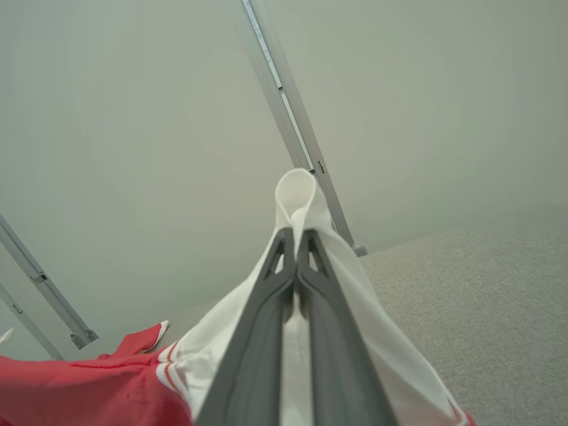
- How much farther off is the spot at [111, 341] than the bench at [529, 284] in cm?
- 32.1 centimeters
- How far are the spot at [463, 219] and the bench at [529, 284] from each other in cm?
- 48.5 centimeters
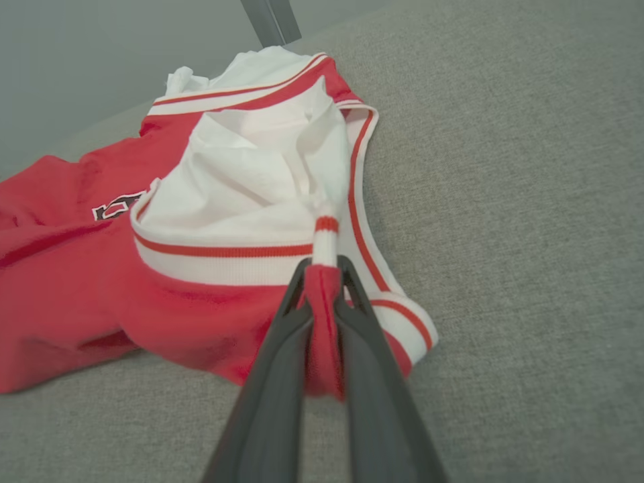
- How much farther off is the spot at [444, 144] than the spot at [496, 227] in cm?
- 3.3 centimeters
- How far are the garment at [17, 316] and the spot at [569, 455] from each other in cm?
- 25.9 centimeters
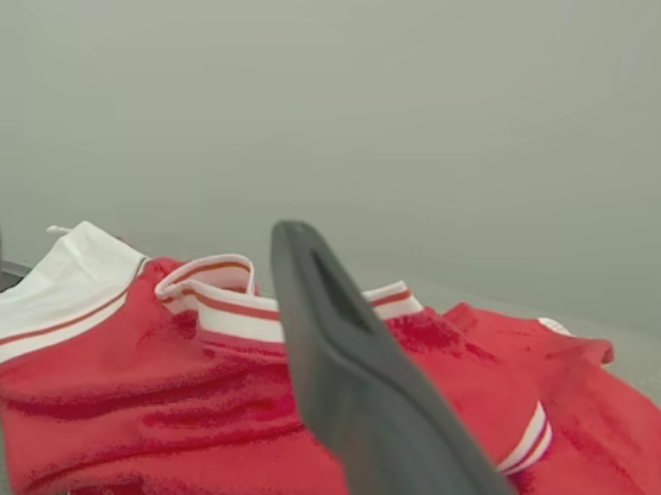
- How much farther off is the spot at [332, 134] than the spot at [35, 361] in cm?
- 50.2 centimeters
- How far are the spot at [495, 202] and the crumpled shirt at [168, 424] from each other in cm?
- 63.0 centimeters
